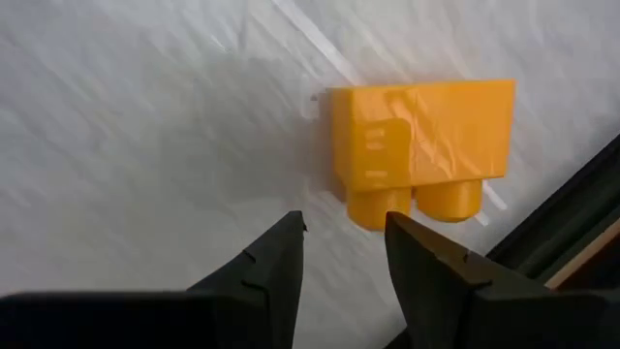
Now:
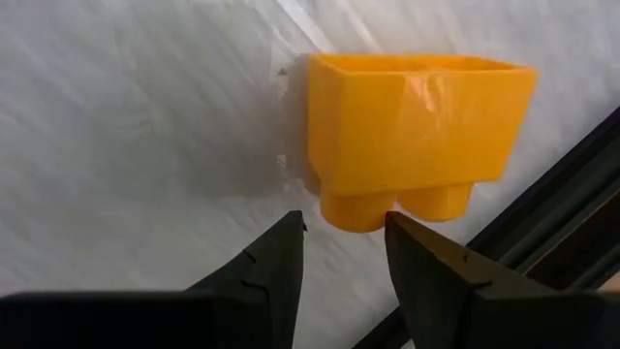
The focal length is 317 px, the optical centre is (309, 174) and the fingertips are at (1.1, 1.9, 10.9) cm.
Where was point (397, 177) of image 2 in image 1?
[406, 174]
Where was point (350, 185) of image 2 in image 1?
[362, 181]
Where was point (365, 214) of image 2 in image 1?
[381, 212]
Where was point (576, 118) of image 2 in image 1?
[586, 131]
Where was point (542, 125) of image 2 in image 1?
[553, 142]
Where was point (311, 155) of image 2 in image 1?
[336, 165]
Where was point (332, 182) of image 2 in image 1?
[351, 183]
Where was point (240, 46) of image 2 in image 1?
[281, 80]
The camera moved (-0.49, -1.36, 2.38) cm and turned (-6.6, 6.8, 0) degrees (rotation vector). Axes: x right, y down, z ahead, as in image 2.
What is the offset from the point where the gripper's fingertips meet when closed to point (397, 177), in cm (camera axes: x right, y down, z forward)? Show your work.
Same point in image 1: (406, 174)
Lens distortion: small
With the camera's turn undone = (406, 174) rotated by (6.6, -6.8, 0) degrees = (367, 138)
Disparity in y = 138 - 177 = -39 px
Pixels from centre = 138 - 174 = -36 px
Depth = (focal length * move down - pixels from centre * move ahead) / disparity = (317 * (-1.36) - (-36) * 2.38) / (-39) = (-431.12 - (-85.68)) / (-39) = -345.44 / (-39) = 8.9 cm
Right of the camera = (x - centre x) * depth / focal length = (397 - 309) * 8.9 / 317 = 2.5 cm
Down from the camera = (y - centre y) * depth / focal length = (177 - 174) * 8.9 / 317 = 0.1 cm
Offset = (right, down, depth) - fingertips = (2.5, 0.1, 8.9) - (1.1, 1.9, 10.9) = (1.4, -1.8, -2.0) cm
Is that point where the fingertips would close? no
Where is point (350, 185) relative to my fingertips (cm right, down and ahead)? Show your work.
Same point in image 1: (362, 181)
Lens distortion: small
With the camera's turn undone = (362, 181) rotated by (6.6, -6.8, 0) degrees = (324, 144)
Disparity in y = 144 - 185 = -41 px
Pixels from centre = 144 - 174 = -30 px
Depth = (focal length * move down - pixels from centre * move ahead) / disparity = (317 * (-1.36) - (-30) * 2.38) / (-41) = (-431.12 - (-71.4)) / (-41) = -359.72 / (-41) = 8.8 cm
Right of the camera = (x - centre x) * depth / focal length = (350 - 309) * 8.8 / 317 = 1.1 cm
Down from the camera = (y - centre y) * depth / focal length = (185 - 174) * 8.8 / 317 = 0.3 cm
Offset = (right, down, depth) - fingertips = (1.1, 0.3, 8.8) - (1.1, 1.9, 10.9) = (0.0, -1.6, -2.1) cm
Is that point where the fingertips would close? no
